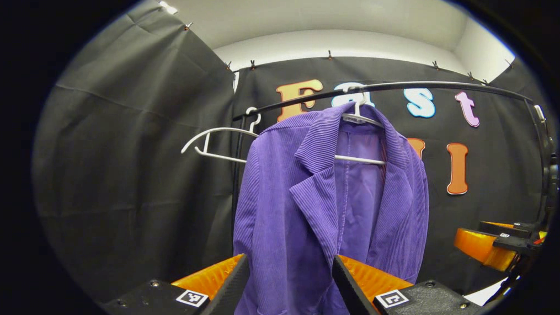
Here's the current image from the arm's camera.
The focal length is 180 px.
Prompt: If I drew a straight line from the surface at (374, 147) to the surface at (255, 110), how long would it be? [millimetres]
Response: 347

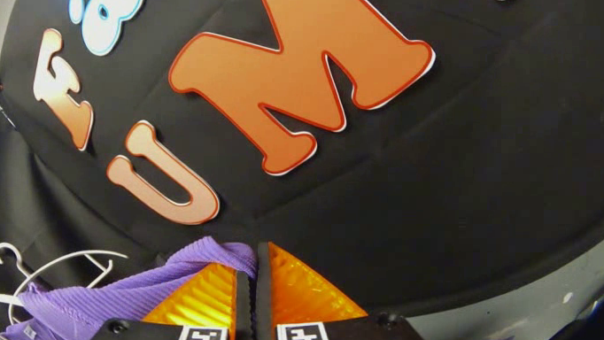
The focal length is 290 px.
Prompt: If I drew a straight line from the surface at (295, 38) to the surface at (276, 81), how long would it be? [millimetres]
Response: 85

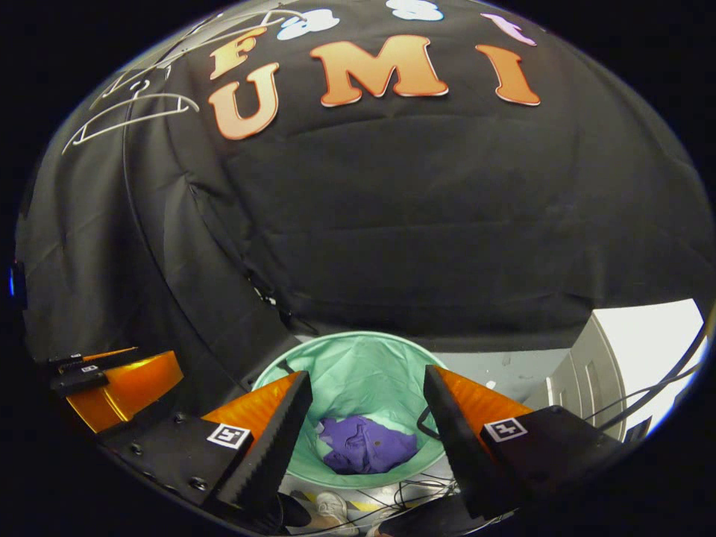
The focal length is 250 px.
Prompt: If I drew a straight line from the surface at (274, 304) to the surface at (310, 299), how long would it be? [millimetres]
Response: 249

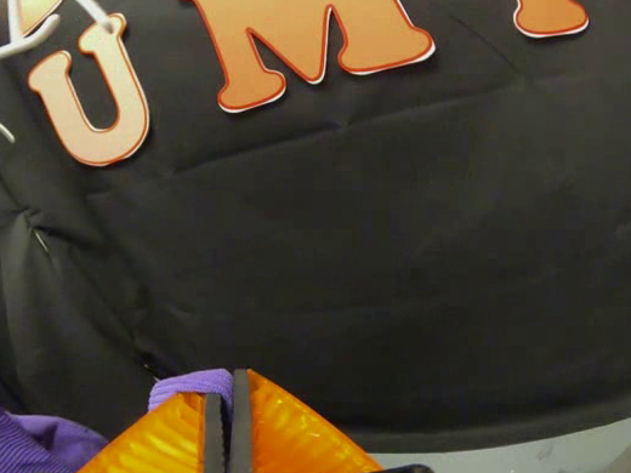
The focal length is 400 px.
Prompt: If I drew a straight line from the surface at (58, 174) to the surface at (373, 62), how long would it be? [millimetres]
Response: 750

